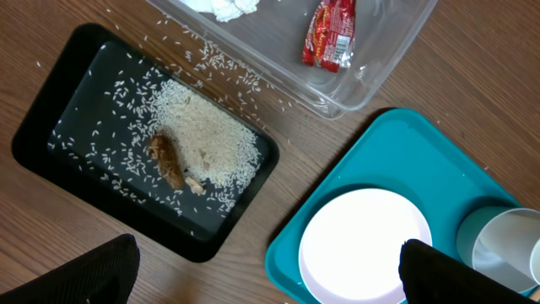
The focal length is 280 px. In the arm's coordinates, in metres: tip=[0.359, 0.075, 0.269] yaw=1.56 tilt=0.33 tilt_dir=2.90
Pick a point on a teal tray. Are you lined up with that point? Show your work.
Teal tray: pixel (403, 160)
Where the gripper would land: (253, 151)
Offset right in the picture ≈ 0.208 m
Offset up in the picture ≈ -0.013 m
Picture right, in the arm's axes = (cos(yaw), sin(yaw)) = (cos(1.56), sin(1.56)) = (0.011, 1.000)
Picture up, in the arm's axes = (-sin(yaw), cos(yaw)) = (-1.000, 0.011)
Move = offset right × picture right + offset up × picture up = 0.208 × (0.011, 1.000) + (-0.013) × (-1.000, 0.011) = (0.015, 0.208) m
Target = tip + move = (0.359, 0.075) + (0.015, 0.208) = (0.374, 0.283) m
Distance to move = √(0.015² + 0.208²) = 0.209 m
Lined up (within 0.02 m)? 0.209 ≥ 0.02, so no
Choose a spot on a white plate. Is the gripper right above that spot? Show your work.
White plate: pixel (359, 229)
Where the gripper would land: (253, 151)
Offset right in the picture ≈ 0.149 m
Offset up in the picture ≈ -0.111 m
Picture right, in the arm's axes = (cos(yaw), sin(yaw)) = (cos(1.56), sin(1.56)) = (0.011, 1.000)
Picture up, in the arm's axes = (-sin(yaw), cos(yaw)) = (-1.000, 0.011)
Move = offset right × picture right + offset up × picture up = 0.149 × (0.011, 1.000) + (-0.111) × (-1.000, 0.011) = (0.113, 0.148) m
Target = tip + move = (0.359, 0.075) + (0.113, 0.148) = (0.472, 0.223) m
Distance to move = √(0.113² + 0.148²) = 0.186 m
Lined up (within 0.02 m)? 0.186 ≥ 0.02, so no
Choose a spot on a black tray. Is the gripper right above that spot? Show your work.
Black tray: pixel (72, 105)
Where the gripper would land: (253, 151)
Offset right in the picture ≈ -0.230 m
Offset up in the picture ≈ 0.059 m
Picture right, in the arm's axes = (cos(yaw), sin(yaw)) = (cos(1.56), sin(1.56)) = (0.011, 1.000)
Picture up, in the arm's axes = (-sin(yaw), cos(yaw)) = (-1.000, 0.011)
Move = offset right × picture right + offset up × picture up = -0.230 × (0.011, 1.000) + 0.059 × (-1.000, 0.011) = (-0.062, -0.229) m
Target = tip + move = (0.359, 0.075) + (-0.062, -0.229) = (0.297, -0.154) m
Distance to move = √((-0.062)² + (-0.229)²) = 0.237 m
Lined up (within 0.02 m)? 0.237 ≥ 0.02, so no
